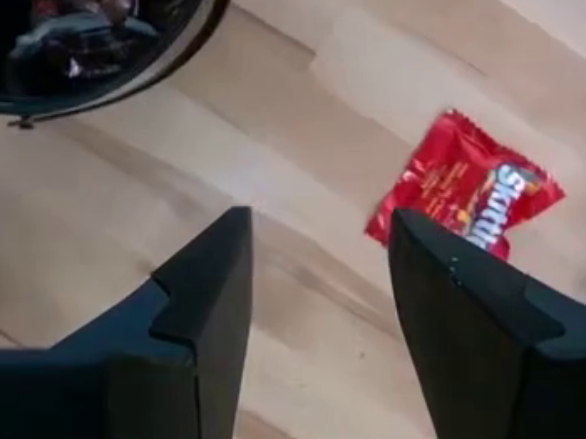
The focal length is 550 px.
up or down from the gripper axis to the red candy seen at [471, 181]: down
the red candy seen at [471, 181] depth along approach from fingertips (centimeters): 16.3
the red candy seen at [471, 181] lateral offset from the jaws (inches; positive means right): 3.4
